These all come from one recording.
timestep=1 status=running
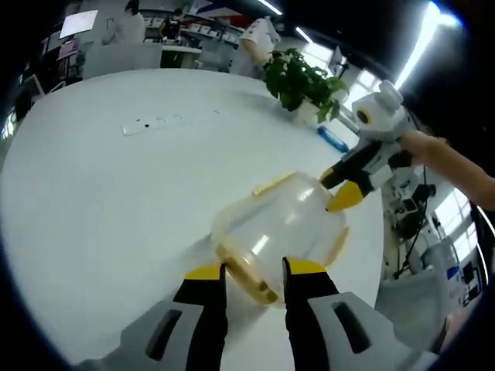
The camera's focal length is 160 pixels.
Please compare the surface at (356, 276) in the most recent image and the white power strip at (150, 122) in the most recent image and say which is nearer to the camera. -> the surface at (356, 276) in the most recent image
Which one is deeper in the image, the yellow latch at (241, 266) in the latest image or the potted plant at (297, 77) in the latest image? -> the potted plant
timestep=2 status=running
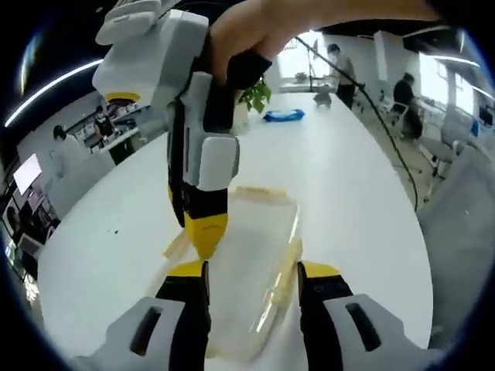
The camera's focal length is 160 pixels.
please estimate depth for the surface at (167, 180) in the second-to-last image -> 21.6 cm
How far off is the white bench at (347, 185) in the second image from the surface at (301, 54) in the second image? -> 456.3 cm
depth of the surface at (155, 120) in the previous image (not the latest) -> 29.5 cm
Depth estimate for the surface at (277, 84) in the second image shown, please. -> 379.8 cm
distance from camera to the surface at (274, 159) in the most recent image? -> 40.0 cm
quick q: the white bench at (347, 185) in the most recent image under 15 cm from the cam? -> no
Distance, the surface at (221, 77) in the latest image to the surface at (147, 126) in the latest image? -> 222.4 cm
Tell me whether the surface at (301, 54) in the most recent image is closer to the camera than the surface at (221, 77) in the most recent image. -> no
